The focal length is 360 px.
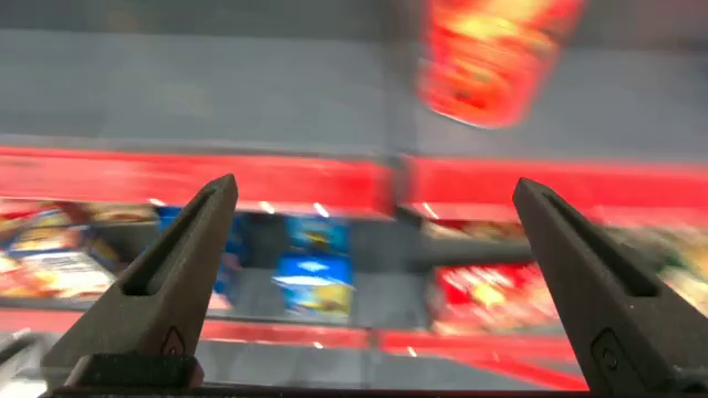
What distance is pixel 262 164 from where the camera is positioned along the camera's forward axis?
244 mm

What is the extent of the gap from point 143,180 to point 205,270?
0.192 meters

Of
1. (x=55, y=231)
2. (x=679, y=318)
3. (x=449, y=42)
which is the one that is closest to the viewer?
(x=679, y=318)

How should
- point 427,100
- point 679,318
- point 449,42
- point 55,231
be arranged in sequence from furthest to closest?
point 55,231 > point 427,100 > point 449,42 > point 679,318

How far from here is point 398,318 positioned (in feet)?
1.949

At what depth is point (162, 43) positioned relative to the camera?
32.0 cm

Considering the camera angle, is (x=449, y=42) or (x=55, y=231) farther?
(x=55, y=231)

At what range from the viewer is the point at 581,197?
0.233 m

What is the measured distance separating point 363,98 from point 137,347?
0.237m

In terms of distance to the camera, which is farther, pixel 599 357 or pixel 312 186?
pixel 312 186

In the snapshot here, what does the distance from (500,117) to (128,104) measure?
270 mm

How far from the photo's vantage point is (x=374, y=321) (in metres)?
0.593

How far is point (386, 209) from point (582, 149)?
133 millimetres

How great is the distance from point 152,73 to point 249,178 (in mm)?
138

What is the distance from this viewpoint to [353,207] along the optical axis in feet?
0.837

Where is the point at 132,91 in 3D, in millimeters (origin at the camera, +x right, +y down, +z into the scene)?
(-173, -84, 283)

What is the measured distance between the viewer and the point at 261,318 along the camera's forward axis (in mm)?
594

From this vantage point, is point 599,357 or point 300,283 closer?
point 599,357

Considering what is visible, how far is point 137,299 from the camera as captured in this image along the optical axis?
0.074 metres

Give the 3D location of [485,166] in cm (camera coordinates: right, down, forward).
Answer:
(8.5, -2.0, 23.1)

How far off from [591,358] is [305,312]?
0.543 meters

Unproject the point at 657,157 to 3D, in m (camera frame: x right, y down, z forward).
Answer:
(0.195, -0.026, 0.229)

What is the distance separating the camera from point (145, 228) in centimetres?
55.3
